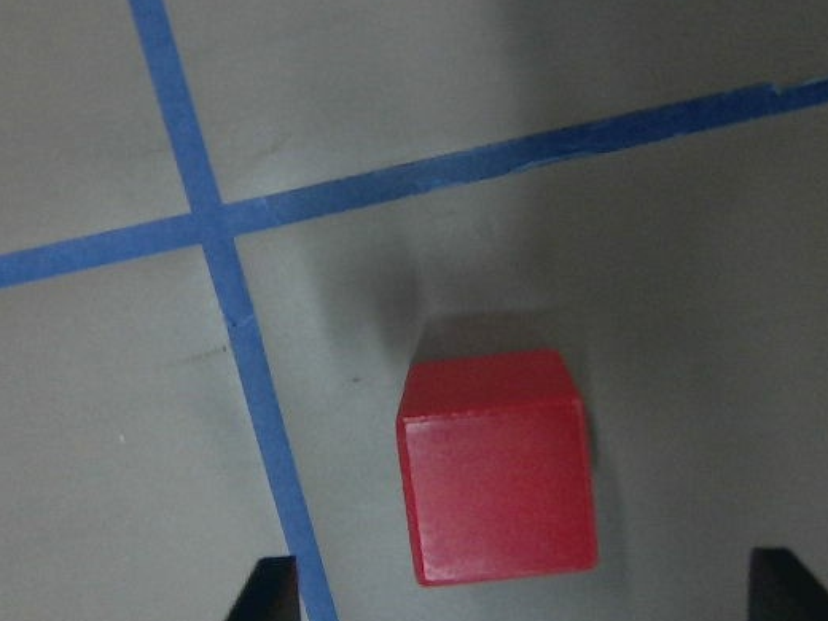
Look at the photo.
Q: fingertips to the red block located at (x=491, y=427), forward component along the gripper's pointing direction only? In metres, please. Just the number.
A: 0.031
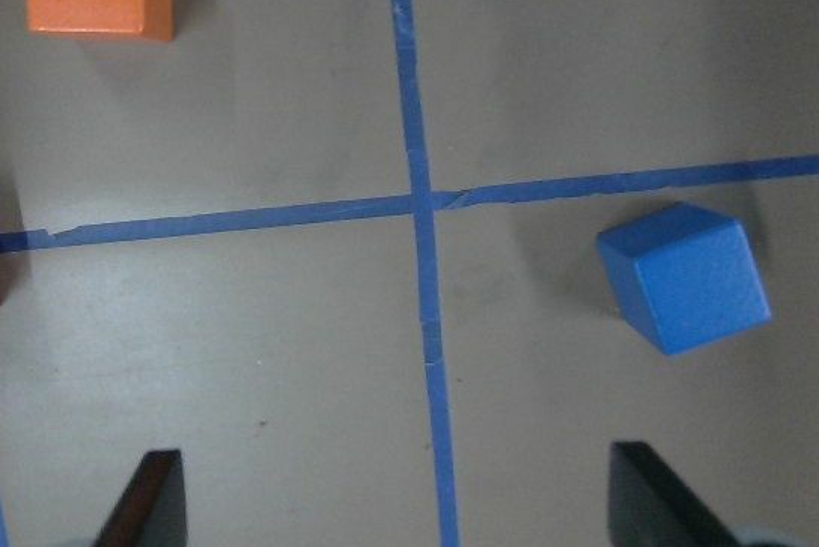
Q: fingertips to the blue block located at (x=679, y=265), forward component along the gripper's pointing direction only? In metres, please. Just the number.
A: 0.147
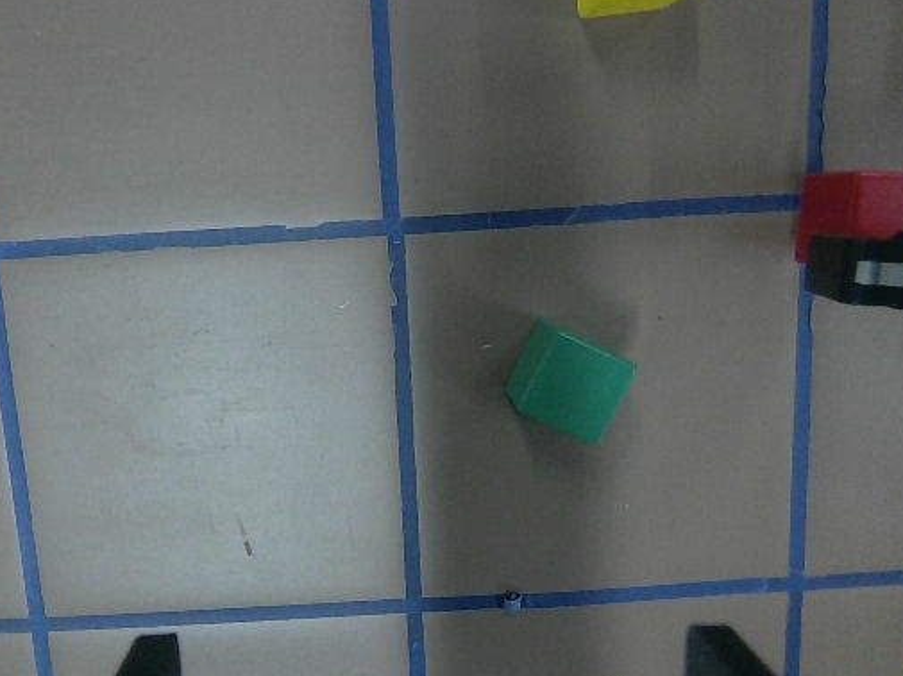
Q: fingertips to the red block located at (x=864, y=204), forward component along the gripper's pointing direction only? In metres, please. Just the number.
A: 0.281
